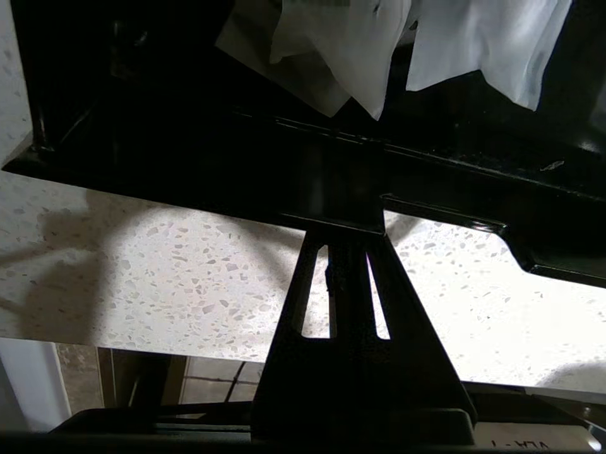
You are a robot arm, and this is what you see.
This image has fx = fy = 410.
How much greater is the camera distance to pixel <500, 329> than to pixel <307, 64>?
Just about 10.4 cm.
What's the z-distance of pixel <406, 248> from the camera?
17.8 cm from the camera.
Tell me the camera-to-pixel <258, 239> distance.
17.1 cm or so.
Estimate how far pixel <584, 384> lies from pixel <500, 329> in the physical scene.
Somewhere around 9.9 cm.
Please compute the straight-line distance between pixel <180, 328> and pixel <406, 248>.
I'd say 11.8 cm.
